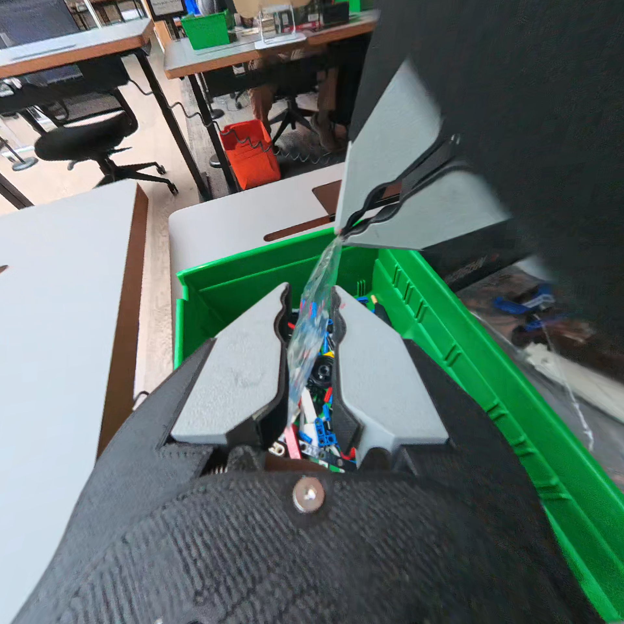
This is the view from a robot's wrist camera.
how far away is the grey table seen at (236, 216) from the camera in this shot ~0.470 metres
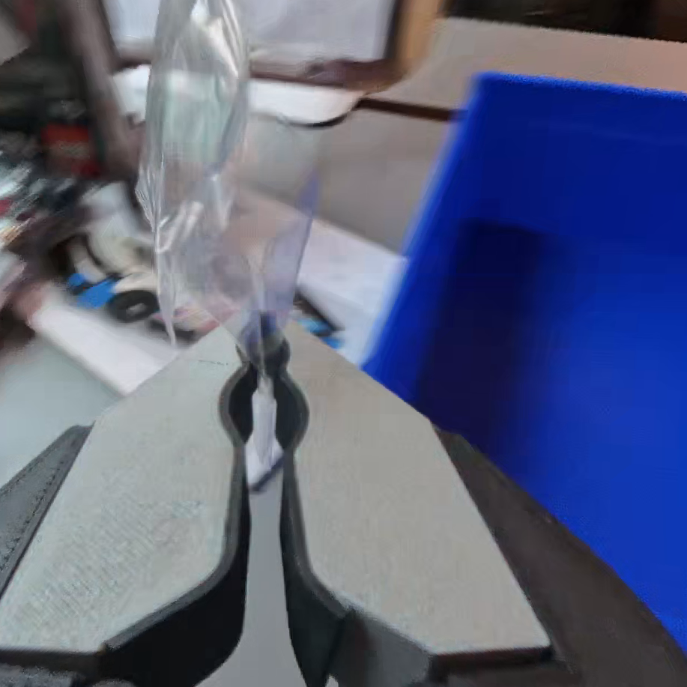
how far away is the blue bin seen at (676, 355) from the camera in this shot ~0.387 metres
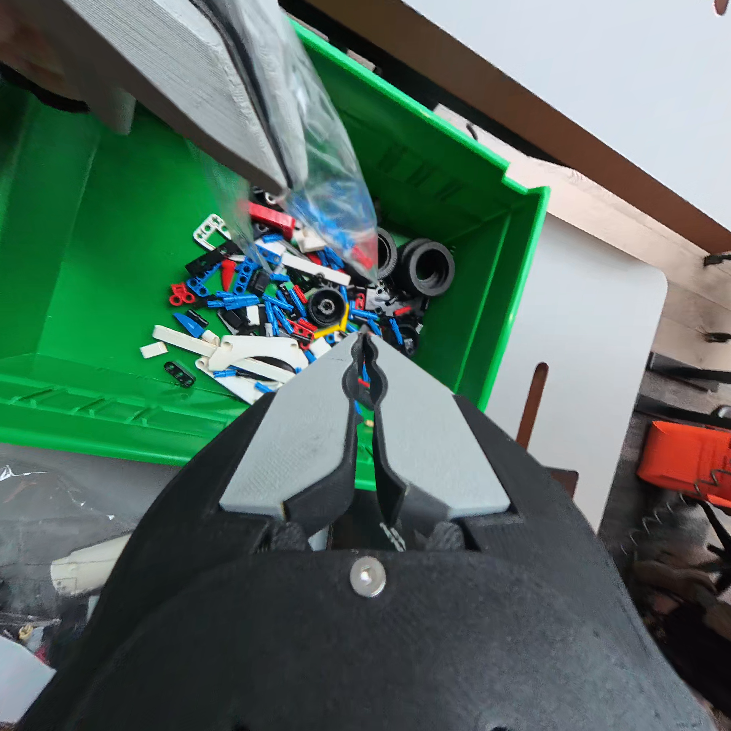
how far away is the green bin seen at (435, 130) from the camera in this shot ~0.169 metres
